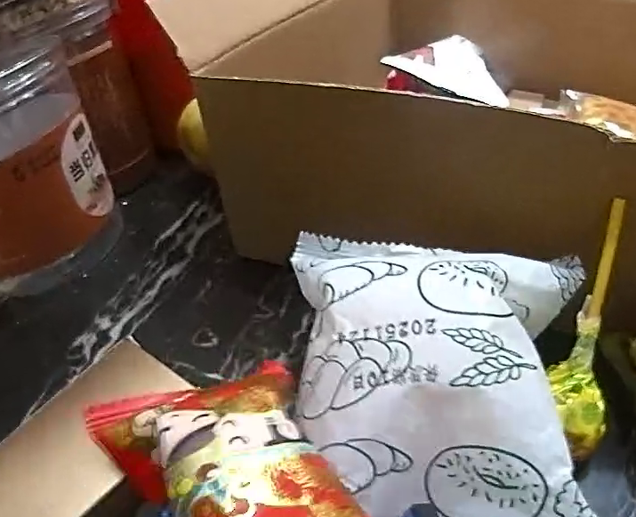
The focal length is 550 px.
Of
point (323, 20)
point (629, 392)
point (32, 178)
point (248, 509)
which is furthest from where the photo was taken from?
point (323, 20)

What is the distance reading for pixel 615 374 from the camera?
170 millimetres

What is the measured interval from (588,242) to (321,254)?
83 millimetres

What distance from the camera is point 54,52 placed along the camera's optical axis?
214 millimetres

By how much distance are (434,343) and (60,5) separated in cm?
24.8

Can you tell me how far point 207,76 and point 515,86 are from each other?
9.97 inches

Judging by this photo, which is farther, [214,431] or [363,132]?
[363,132]

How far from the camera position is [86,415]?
120 mm

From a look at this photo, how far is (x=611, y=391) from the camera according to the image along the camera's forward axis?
0.165 m

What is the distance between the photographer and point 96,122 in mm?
278

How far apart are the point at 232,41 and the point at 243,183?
0.204 ft

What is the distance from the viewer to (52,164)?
221mm

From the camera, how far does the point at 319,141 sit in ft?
0.594

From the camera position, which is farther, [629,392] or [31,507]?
[629,392]

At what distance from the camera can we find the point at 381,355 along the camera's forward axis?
4.83 inches

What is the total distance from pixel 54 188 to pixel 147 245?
2.25 inches

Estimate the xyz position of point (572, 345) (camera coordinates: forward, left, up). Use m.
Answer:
(0.181, -0.092, -0.028)

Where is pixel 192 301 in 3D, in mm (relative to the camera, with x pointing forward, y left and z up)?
(225, 52, -17)

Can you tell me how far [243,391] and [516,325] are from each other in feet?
0.215

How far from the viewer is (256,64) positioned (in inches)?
9.11

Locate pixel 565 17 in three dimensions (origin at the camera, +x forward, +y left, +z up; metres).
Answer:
(0.313, -0.161, 0.167)

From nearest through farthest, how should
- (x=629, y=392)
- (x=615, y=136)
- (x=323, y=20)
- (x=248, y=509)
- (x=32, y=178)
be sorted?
(x=248, y=509), (x=615, y=136), (x=629, y=392), (x=32, y=178), (x=323, y=20)

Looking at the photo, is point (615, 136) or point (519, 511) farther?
point (615, 136)
